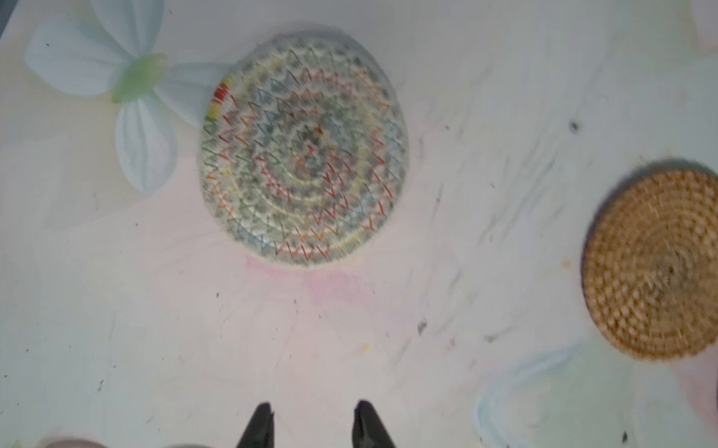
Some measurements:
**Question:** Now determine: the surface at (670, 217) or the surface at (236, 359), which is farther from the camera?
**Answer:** the surface at (670, 217)

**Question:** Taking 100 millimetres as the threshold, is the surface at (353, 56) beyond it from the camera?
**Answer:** yes

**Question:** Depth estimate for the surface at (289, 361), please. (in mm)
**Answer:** about 183 millimetres

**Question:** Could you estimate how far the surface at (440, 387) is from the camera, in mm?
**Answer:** about 207 millimetres

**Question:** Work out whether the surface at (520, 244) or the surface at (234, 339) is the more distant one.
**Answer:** the surface at (520, 244)

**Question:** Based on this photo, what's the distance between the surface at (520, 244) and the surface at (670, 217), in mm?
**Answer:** about 93 millimetres

